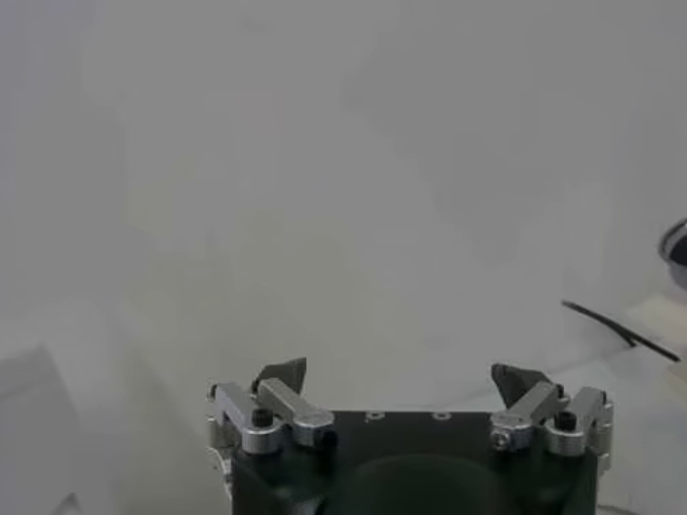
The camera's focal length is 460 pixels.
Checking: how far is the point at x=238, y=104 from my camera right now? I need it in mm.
The camera is 654 millimetres from the point at x=238, y=104.

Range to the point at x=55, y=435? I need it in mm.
About 612 millimetres.

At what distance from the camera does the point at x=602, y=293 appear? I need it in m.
Close to 0.636 metres.

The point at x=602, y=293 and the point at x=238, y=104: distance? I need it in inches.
Approximately 22.9 inches.

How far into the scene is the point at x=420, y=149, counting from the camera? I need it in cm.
63.1 centimetres from the camera.

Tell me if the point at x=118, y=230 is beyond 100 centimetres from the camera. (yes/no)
No.

